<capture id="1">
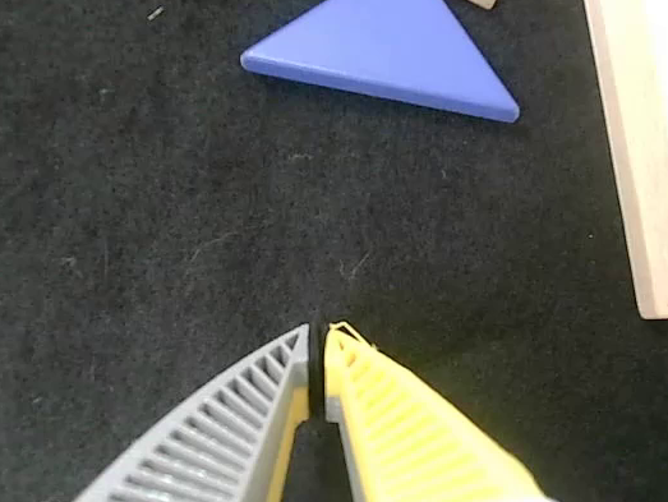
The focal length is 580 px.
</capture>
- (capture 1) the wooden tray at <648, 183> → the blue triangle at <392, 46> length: 6.7 cm.
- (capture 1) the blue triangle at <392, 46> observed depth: 13.7 cm.
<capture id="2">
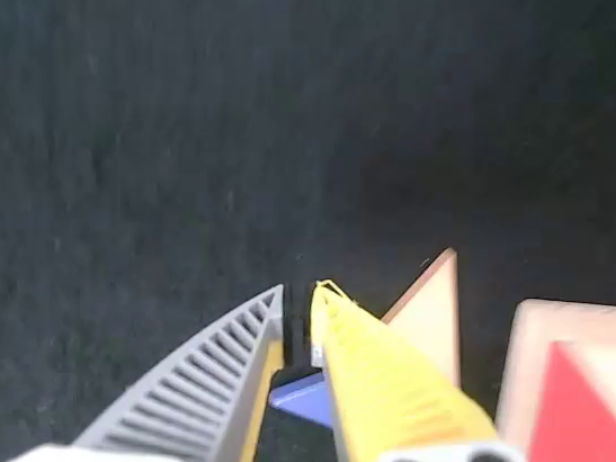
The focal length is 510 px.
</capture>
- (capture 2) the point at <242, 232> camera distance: 16.0 cm.
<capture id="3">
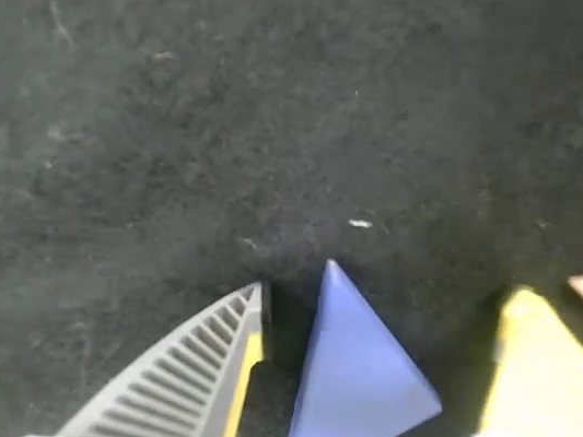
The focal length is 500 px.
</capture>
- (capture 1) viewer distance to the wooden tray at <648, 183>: 13.3 cm.
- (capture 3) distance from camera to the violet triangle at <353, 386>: 11.8 cm.
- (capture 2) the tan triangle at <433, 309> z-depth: 15.9 cm.
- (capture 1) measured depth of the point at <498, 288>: 13.6 cm.
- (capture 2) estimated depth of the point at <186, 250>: 16.1 cm.
